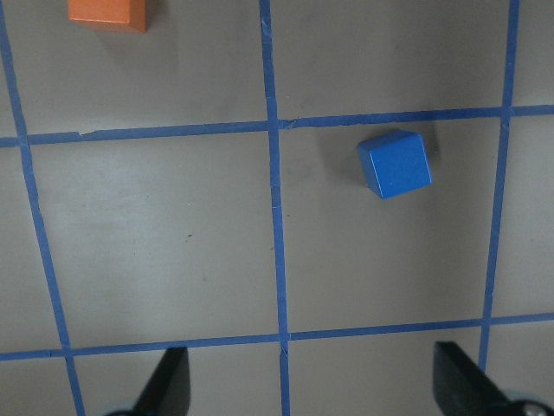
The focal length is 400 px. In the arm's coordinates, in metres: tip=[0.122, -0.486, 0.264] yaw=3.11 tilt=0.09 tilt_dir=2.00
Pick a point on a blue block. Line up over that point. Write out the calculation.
Blue block: at (395, 165)
Spot straight below the gripper: (279, 213)
Offset right in the picture ≈ 0.102 m
Offset up in the picture ≈ 0.053 m
Picture right, in the arm's axes = (cos(yaw), sin(yaw)) = (cos(3.11), sin(3.11)) = (-1.000, 0.032)
Picture up, in the arm's axes = (-sin(yaw), cos(yaw)) = (-0.032, -1.000)
Move = offset right × picture right + offset up × picture up = 0.102 × (-1.000, 0.032) + 0.053 × (-0.032, -1.000) = (-0.104, -0.050) m
Goal = tip + move = (0.122, -0.486) + (-0.104, -0.050) = (0.018, -0.536) m
Length of the move = √((-0.104)² + (-0.050)²) = 0.115 m
Already lined up (within 0.02 m)? 0.115 ≥ 0.02, so no
